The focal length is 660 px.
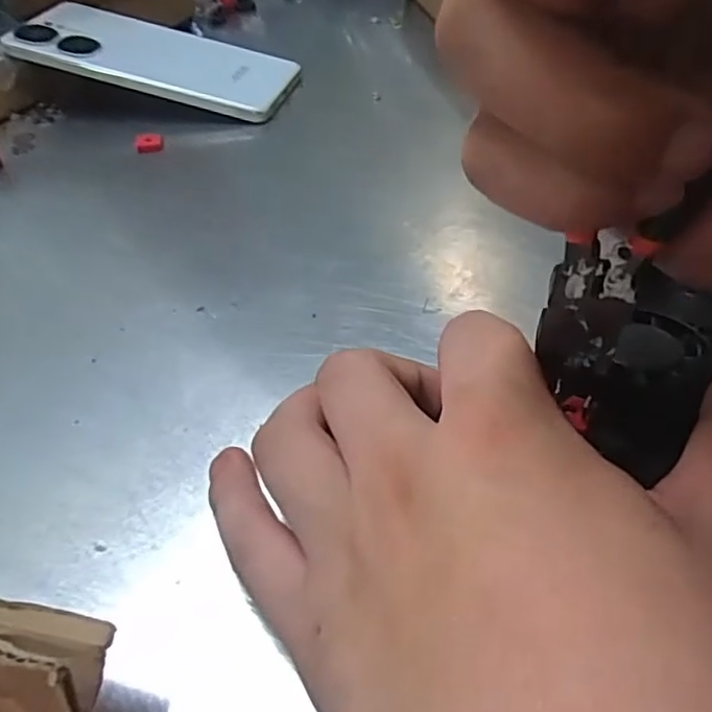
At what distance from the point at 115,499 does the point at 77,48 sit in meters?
0.301

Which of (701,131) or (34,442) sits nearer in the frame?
(701,131)

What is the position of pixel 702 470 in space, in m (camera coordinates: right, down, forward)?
(0.077, 0.026, 0.142)

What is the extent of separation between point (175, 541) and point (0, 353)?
182mm

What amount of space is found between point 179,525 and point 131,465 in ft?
0.194

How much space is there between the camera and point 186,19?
1.723ft

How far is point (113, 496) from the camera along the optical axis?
0.494 metres

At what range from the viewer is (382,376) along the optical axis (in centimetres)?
17.4

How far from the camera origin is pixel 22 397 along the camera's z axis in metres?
0.478

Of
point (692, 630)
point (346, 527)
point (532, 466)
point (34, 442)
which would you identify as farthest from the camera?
point (34, 442)

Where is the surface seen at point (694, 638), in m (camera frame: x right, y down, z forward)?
(0.054, 0.045, 0.100)

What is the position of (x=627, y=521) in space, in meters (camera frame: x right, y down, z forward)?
(0.050, 0.030, 0.116)

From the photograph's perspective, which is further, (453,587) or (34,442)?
(34,442)

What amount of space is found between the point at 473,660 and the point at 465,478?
34 millimetres

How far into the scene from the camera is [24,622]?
0.149 m

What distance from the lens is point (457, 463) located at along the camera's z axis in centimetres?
13.2

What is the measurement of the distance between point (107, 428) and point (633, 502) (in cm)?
45.7

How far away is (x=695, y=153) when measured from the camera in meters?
0.108

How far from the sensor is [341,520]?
0.149 m

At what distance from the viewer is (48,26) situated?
42.2 cm

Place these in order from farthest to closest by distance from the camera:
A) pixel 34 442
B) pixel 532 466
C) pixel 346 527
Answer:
pixel 34 442
pixel 346 527
pixel 532 466

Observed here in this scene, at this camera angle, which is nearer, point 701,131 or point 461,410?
point 701,131

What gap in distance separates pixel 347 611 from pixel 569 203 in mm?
93
